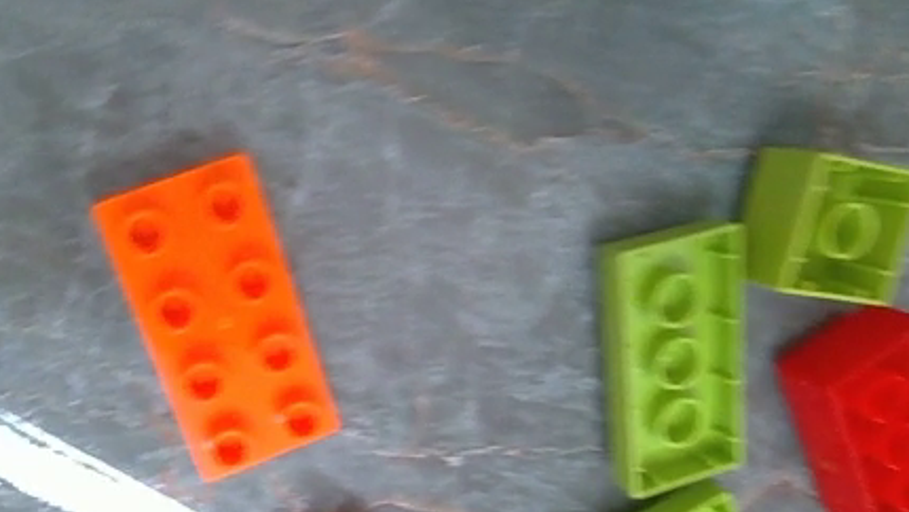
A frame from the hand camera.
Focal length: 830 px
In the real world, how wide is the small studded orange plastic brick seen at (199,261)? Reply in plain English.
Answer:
The width across the small studded orange plastic brick seen at (199,261) works out to 32 millimetres.
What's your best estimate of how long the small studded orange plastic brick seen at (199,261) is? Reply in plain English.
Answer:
The longest visible dimension of the small studded orange plastic brick seen at (199,261) is 62 millimetres.
